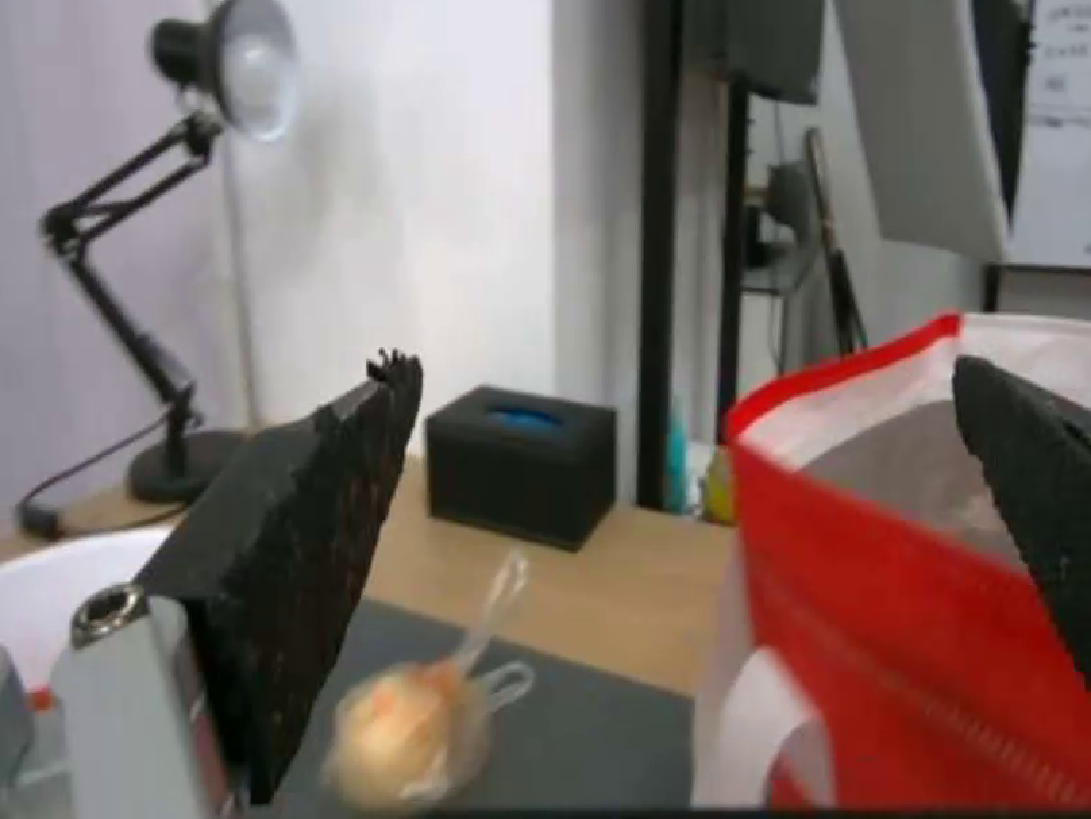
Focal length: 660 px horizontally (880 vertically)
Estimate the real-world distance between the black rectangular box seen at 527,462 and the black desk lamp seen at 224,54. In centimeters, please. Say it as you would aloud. Forty-six centimetres.
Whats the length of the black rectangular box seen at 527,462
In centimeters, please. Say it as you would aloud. Twenty-three centimetres.
